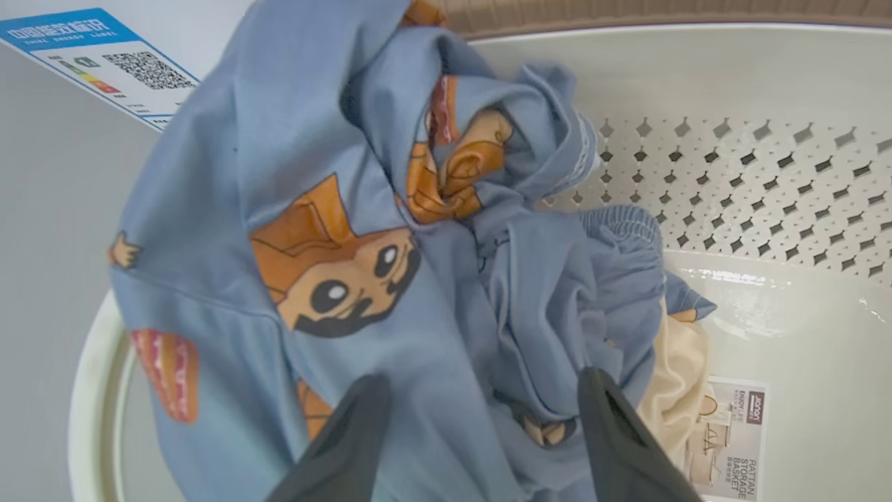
Estimate the paper label at 726,440's real width, not how big it looks in the image. [cm]

~3.2 centimeters.

Length of the paper label at 726,440 (longest side) (cm)?

~5.3 centimeters.

If I'm looking through this camera, how far away is the paper label at 726,440 (cm)?

~21.5 centimeters.

please estimate depth for the blue energy sticker
[cm]

~16.0 centimeters.

